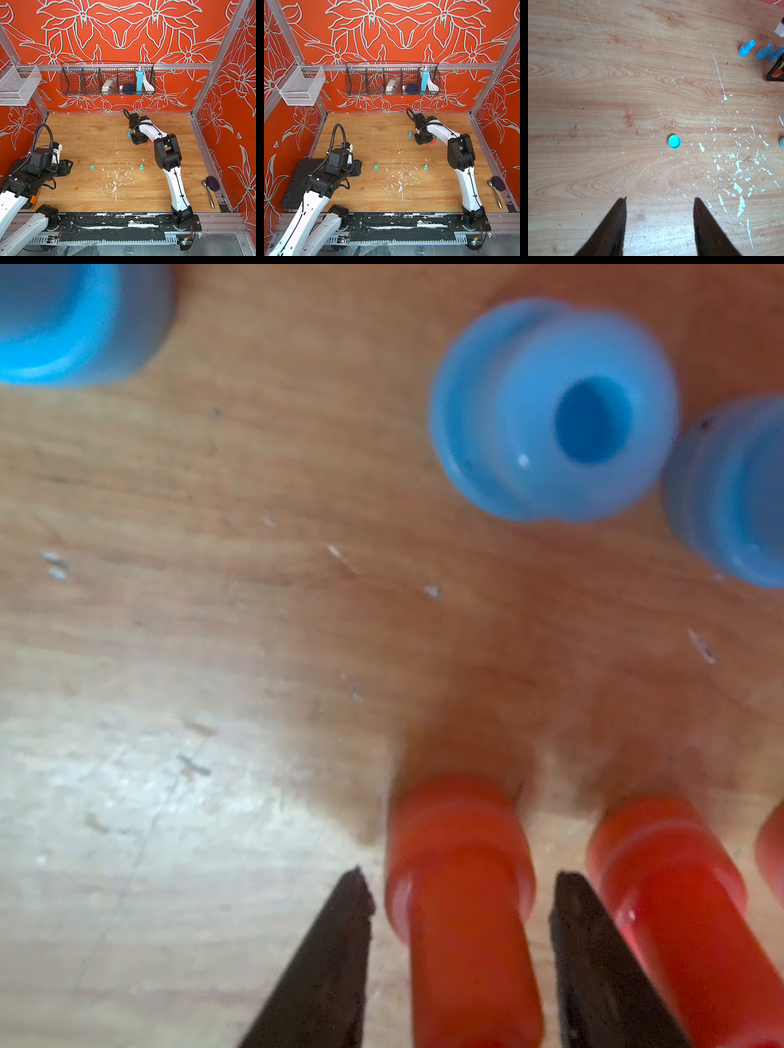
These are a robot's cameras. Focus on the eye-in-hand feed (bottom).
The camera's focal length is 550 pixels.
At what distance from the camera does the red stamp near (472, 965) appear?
About 0.075 m
